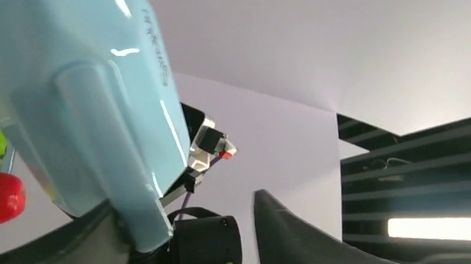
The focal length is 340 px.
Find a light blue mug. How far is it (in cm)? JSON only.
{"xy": [59, 42], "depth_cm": 11.7}
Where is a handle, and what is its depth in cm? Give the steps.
Location: (86, 84)
Endpoints: (80, 63), (153, 249)
Size in the image = √((153 − 80)² + (249 − 63)²) = 200 px
True size ≈ 7.7 cm
Distance from the camera = focal length × true size ÷ size in the image = 340 × 7.7 ÷ 200 = 13.1 cm
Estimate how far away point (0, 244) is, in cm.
75.0
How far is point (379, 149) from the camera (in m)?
2.405
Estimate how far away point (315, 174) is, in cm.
103.9
